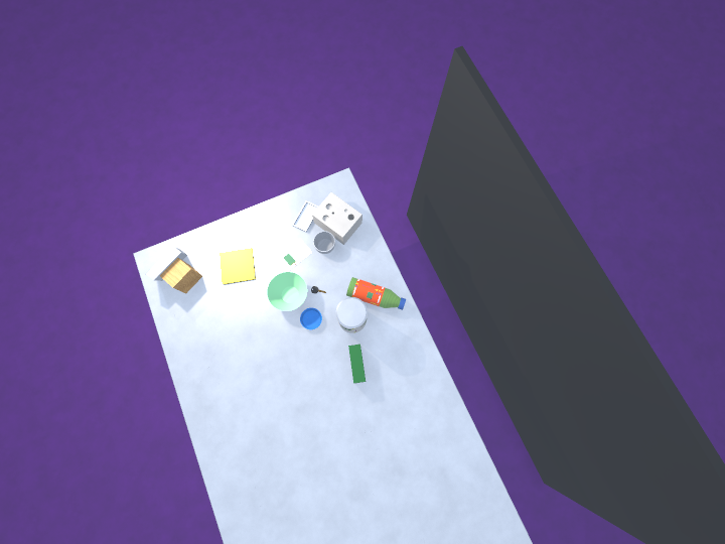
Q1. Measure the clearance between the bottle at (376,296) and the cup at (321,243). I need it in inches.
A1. 4

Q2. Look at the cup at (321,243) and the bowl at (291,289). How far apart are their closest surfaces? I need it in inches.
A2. 3

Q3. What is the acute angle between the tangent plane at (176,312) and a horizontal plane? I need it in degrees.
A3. 0

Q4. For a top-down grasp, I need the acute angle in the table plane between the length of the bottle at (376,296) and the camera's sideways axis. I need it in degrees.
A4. 19

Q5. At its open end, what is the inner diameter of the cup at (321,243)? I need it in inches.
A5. 2

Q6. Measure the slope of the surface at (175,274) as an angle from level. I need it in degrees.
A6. 1

